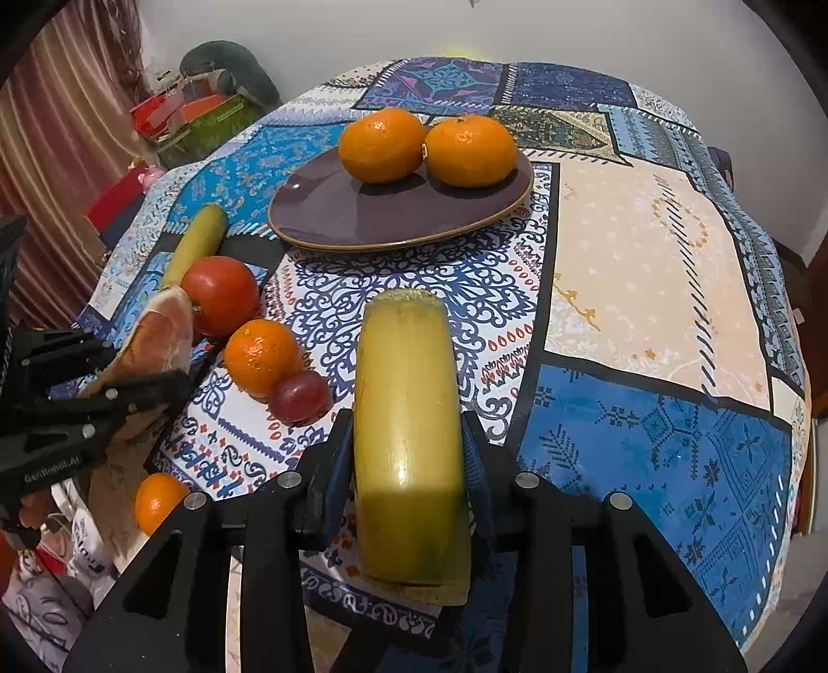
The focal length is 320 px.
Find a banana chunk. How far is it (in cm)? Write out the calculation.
Position in the image: (407, 414)
Endpoints: (354, 450), (462, 445)
Size in pixels = sqrt((462 - 354)^2 + (450 - 445)^2) = 108 px
True size ≈ 3.5 cm
Depth = focal length * true size / size in pixels = 320 * 3.5 / 108 = 10.4 cm
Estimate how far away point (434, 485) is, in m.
0.088
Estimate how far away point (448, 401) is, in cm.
10.6
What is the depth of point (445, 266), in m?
0.171
